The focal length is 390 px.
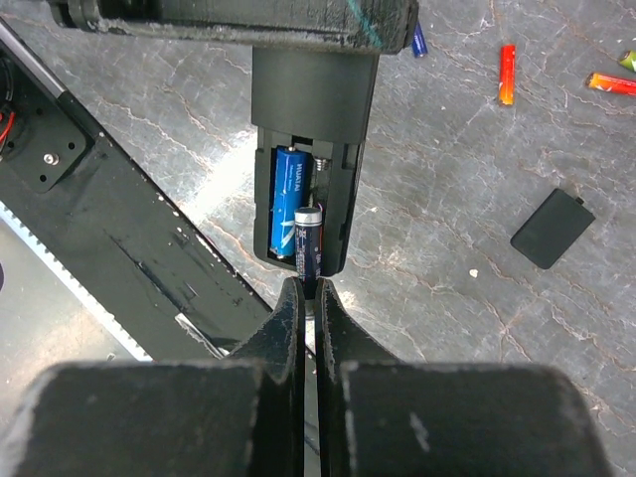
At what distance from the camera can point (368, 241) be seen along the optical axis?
32.7 centimetres

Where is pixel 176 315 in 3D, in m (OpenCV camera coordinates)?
(-0.127, 0.069, 0.350)

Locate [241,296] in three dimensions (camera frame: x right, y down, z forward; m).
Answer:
(-0.066, 0.051, 0.344)

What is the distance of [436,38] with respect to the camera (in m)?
0.300

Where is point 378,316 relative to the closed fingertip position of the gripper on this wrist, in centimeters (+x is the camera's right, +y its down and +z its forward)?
(5.6, 4.9, 18.6)

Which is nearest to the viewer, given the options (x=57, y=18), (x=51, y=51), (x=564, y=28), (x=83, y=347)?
(x=57, y=18)

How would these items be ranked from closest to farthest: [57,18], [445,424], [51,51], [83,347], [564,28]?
[445,424] → [57,18] → [564,28] → [51,51] → [83,347]

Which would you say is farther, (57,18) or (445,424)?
(57,18)

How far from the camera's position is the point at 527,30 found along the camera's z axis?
0.960 ft

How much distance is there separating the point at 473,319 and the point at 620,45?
0.236 meters

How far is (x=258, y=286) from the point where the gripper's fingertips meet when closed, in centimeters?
20.0

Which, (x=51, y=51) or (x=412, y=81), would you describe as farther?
(x=51, y=51)

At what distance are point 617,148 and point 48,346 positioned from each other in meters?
0.525

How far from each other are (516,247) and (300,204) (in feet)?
0.792

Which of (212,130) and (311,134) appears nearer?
(311,134)

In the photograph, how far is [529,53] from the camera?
0.967 ft

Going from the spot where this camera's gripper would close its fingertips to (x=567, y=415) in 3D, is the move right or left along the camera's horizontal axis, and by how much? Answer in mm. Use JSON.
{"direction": "right", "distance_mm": 23}

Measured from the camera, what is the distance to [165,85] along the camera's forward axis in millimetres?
326

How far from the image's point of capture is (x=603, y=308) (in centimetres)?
31.6

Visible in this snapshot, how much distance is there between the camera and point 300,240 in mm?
138

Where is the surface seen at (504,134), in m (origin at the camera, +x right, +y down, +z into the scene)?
(0.148, -0.082, 0.305)

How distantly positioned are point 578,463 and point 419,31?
1.052 feet

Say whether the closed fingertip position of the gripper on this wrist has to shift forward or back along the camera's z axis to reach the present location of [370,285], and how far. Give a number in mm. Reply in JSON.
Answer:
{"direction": "forward", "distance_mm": 183}

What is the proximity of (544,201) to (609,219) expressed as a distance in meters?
0.053

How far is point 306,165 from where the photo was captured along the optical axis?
13.4 cm

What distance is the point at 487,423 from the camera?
32mm

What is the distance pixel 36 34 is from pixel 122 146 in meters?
0.120
